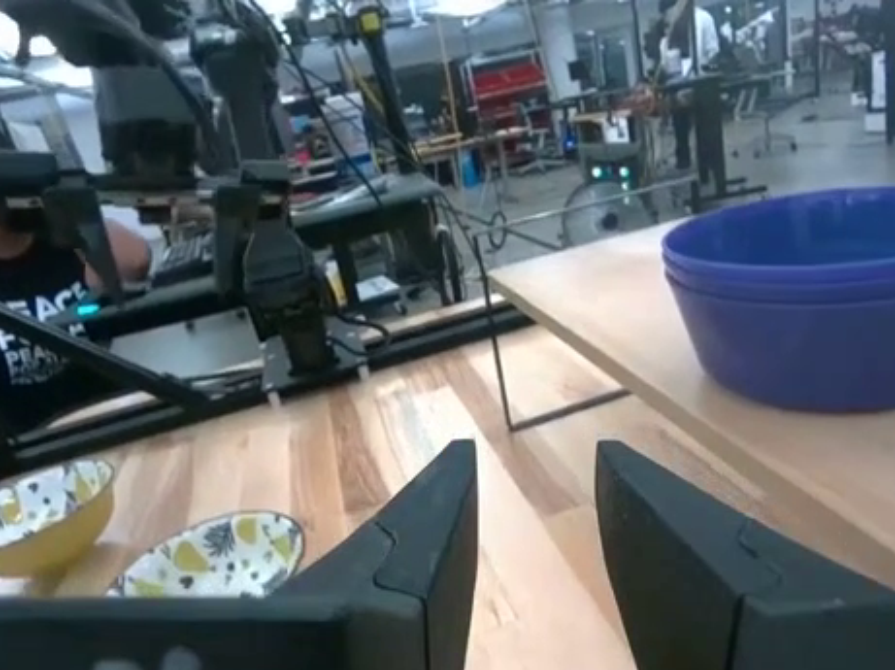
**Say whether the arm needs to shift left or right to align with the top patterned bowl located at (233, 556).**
left

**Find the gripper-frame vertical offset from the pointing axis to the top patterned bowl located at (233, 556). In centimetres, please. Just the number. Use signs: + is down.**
22.0

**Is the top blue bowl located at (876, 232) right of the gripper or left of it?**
right

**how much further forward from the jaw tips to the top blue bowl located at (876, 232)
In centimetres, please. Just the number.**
18.1

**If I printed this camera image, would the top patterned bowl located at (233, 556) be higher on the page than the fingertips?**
no

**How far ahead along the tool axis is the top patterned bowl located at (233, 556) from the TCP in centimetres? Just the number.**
25.2

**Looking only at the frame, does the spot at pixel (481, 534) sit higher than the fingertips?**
no

